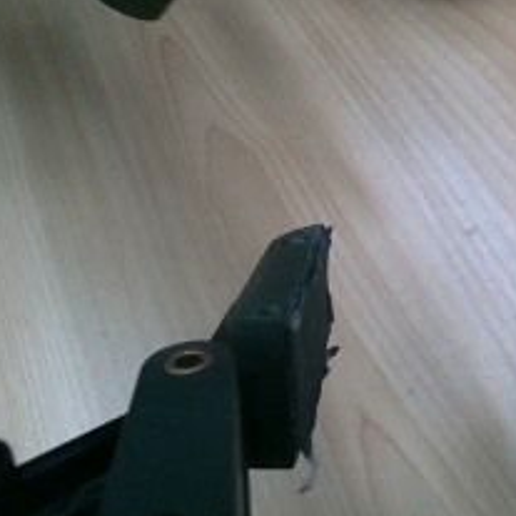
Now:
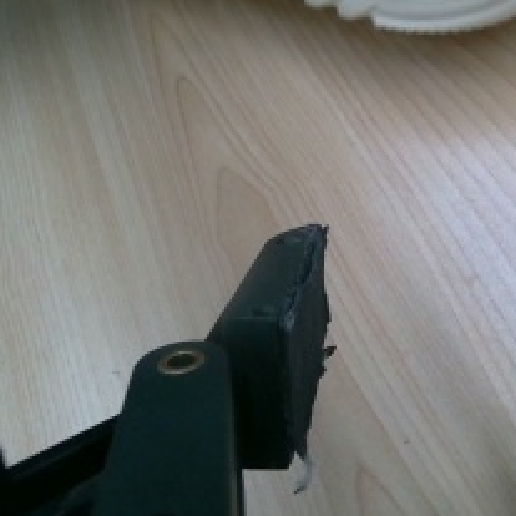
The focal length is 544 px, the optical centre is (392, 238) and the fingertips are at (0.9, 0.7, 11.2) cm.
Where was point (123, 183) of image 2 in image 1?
[106, 143]
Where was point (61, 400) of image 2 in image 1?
[44, 362]
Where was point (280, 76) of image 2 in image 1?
[268, 35]
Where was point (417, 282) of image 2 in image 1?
[416, 235]
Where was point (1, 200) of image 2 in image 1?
out of view
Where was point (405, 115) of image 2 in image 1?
[398, 74]
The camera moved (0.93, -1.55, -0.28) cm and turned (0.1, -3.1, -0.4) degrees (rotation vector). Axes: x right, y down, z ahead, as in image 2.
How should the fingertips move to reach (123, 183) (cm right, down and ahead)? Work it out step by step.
Same point in image 1: (106, 143)
Lens distortion: small
Without the rotation = (106, 143) rotated by (-0.1, 3.1, 0.4) degrees = (143, 145)
Shift in y = 145 − 183 = -38 px
Pixels from centre = 145 − 238 = -93 px
Depth = (focal length × move down − pixels from centre × move ahead) ÷ shift = (544 × (-1.55) − (-93) × (-0.28)) ÷ (-38) = (-843.2 − 26.04) ÷ (-38) = -869.24 ÷ (-38) = 22.9 cm
Right of the camera = (x − centre x) × depth ÷ focal length = (123 − 392) × 22.9 ÷ 544 = -11.3 cm
Down from the camera = (y − centre y) × depth ÷ focal length = (183 − 238) × 22.9 ÷ 544 = -2.3 cm
From the fingertips = (right, down, depth) − fingertips = (-11.3, -2.3, 22.9) − (0.9, 0.7, 11.2) = (-12.2, -3.0, 11.7) cm
Would the fingertips close on that exact spot? no
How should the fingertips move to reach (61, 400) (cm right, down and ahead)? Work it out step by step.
Same point in image 1: (44, 362)
Lens distortion: small
Without the rotation = (44, 362) rotated by (-0.1, 3.1, 0.4) degrees = (83, 357)
Shift in y = 357 − 400 = -43 px
Pixels from centre = 357 − 238 = 119 px
Depth = (focal length × move down − pixels from centre × move ahead) ÷ shift = (544 × (-1.55) − 119 × (-0.28)) ÷ (-43) = (-843.2 − (-33.32)) ÷ (-43) = -809.88 ÷ (-43) = 18.8 cm
Right of the camera ≈ -11.6 cm
Down from the camera ≈ 5.6 cm
From the fingertips = (right, down, depth) − fingertips = (-11.6, 5.6, 18.8) − (0.9, 0.7, 11.2) = (-12.5, 4.9, 7.6) cm
Would the fingertips close on that exact spot? no
